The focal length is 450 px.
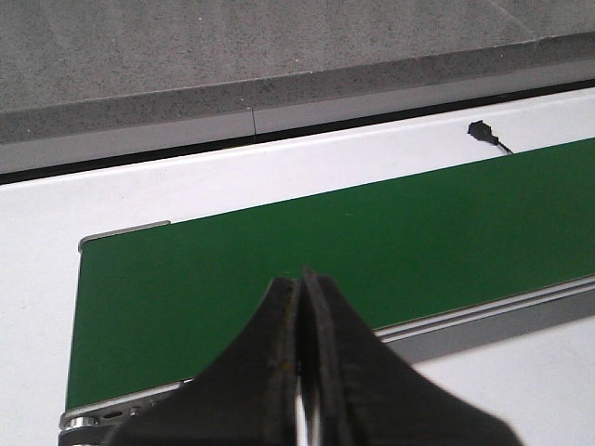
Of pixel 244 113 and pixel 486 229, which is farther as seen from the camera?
pixel 244 113

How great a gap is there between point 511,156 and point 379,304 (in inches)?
8.98

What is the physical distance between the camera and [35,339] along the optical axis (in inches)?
16.22

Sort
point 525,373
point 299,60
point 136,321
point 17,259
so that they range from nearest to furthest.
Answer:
point 136,321, point 525,373, point 17,259, point 299,60

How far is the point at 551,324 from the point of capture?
0.403 metres

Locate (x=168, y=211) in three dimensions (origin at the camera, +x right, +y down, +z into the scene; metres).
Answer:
(-0.147, 0.010, 0.520)

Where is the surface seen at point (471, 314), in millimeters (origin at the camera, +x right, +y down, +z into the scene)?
(130, 84, 345)

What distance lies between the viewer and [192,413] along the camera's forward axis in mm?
59

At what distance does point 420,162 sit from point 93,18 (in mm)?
501

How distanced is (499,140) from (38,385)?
22.39 inches

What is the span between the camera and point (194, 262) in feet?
1.252

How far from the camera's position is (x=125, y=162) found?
0.582 metres

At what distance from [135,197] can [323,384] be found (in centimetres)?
50.4

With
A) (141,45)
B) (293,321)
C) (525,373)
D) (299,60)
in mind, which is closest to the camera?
(293,321)

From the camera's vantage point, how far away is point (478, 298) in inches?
13.63

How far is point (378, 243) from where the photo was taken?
0.388 meters

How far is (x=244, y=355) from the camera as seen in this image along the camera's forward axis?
77 mm

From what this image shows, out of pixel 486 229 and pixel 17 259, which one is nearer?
pixel 486 229

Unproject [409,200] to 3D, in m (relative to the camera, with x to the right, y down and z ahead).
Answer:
(0.103, -0.002, 0.424)

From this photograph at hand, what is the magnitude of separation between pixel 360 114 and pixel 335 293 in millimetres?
537

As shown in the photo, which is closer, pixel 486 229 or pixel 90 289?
pixel 90 289

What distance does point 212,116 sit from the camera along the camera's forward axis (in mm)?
565

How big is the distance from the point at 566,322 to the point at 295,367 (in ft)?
1.329
